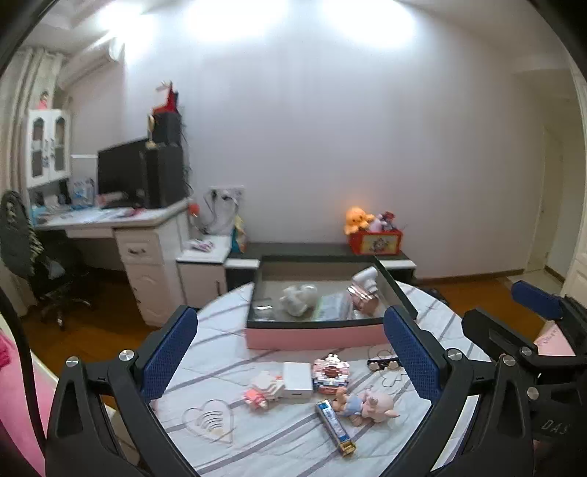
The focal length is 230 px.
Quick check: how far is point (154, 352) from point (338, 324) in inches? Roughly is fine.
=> Approximately 11in.
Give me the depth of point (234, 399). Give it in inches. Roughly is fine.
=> The depth is 9in.
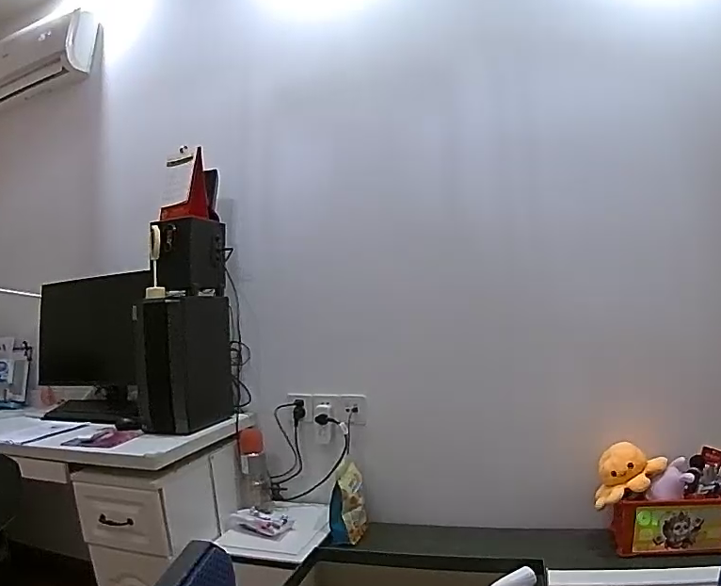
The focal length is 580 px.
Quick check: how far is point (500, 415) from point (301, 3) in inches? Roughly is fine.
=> Approximately 58in.
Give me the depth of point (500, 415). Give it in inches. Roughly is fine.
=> The depth is 61in.
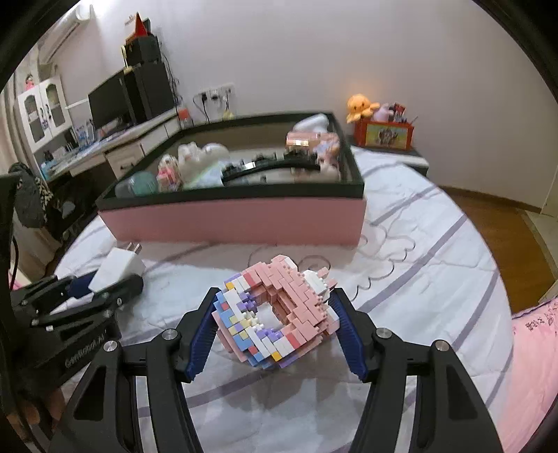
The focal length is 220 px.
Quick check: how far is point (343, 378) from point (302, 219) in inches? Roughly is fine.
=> Approximately 4in.
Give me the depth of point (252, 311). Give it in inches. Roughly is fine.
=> The depth is 4in.
